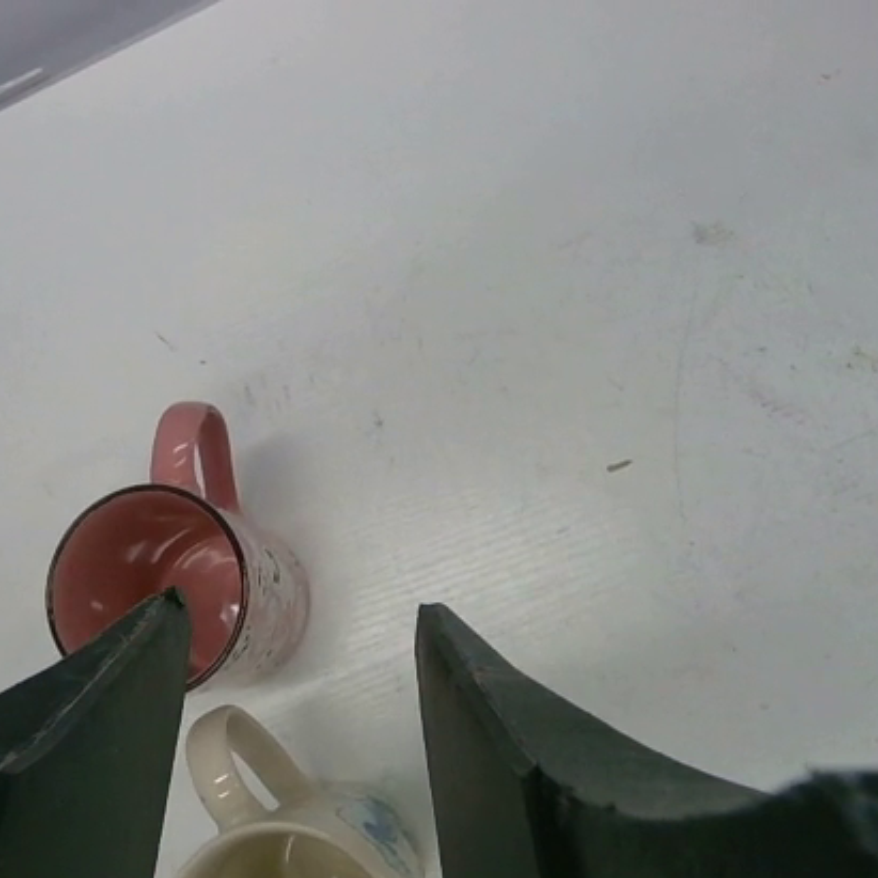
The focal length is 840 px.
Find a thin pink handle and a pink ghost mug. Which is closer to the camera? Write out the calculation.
Thin pink handle: at (193, 458), depth: about 35.0 cm
Pink ghost mug: at (169, 532), depth: about 38.9 cm
Depths: 35.0 < 38.9
Answer: thin pink handle
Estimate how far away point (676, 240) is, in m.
0.43
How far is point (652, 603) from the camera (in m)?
0.41
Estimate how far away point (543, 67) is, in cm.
45.5
